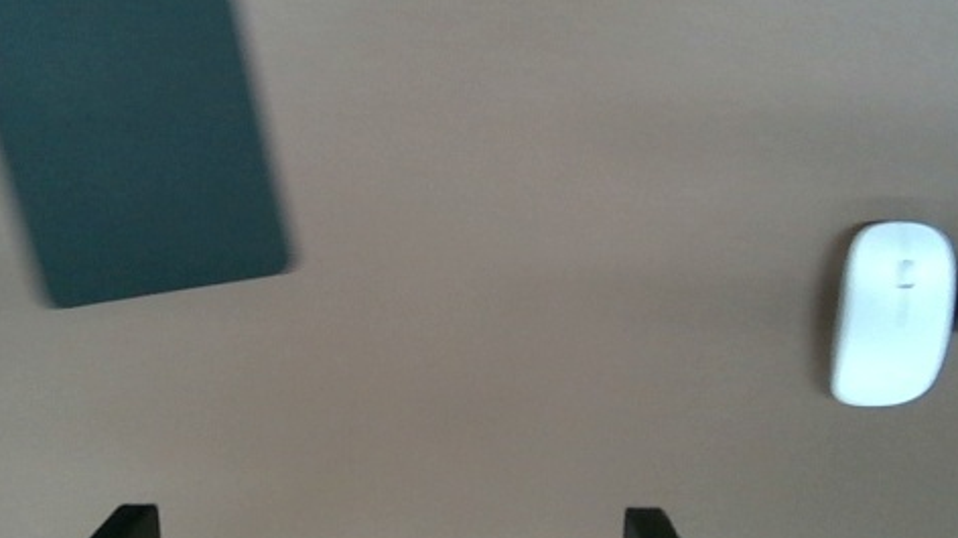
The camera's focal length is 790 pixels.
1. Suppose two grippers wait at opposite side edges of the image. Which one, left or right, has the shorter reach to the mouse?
right
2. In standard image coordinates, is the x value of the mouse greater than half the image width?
yes
